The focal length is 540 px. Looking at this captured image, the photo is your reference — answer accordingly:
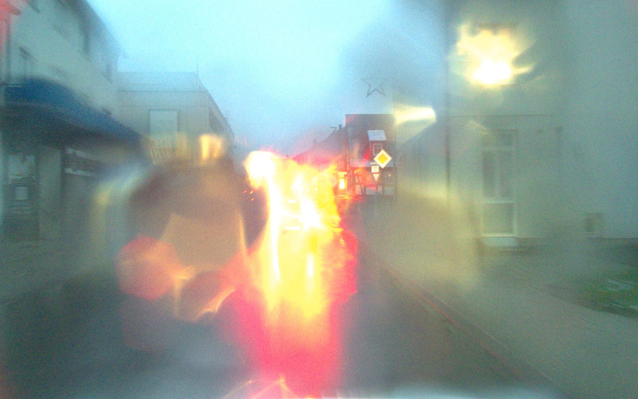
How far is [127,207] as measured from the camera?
1837cm

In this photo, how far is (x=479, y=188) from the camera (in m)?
13.9

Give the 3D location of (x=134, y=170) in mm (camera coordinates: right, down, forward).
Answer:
(-10013, -1491, 29472)

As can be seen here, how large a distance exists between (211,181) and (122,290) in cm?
3633

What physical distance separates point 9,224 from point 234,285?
11666mm

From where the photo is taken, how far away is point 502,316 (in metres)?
6.76

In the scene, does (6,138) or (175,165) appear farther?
(175,165)

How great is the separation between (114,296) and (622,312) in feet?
51.5

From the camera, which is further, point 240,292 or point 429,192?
point 429,192

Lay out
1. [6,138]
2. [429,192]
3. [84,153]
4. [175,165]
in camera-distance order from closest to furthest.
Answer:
1. [429,192]
2. [6,138]
3. [84,153]
4. [175,165]

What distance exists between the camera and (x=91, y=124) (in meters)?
21.6

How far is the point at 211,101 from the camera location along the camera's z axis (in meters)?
53.9

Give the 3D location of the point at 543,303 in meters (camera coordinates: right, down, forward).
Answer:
(2.98, 1.32, 7.19)

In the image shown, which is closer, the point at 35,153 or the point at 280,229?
the point at 280,229

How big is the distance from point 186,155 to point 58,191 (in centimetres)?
3460

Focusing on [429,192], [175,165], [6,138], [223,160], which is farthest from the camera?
[223,160]

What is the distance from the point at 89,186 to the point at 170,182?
30709mm

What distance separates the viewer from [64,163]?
1983cm

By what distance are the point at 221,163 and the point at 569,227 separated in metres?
59.4

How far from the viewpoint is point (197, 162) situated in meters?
53.7

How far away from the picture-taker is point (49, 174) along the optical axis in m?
19.5

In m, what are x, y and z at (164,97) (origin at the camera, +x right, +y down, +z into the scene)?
(-15.21, -9.60, 53.53)

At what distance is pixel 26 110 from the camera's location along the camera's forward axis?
17599 millimetres
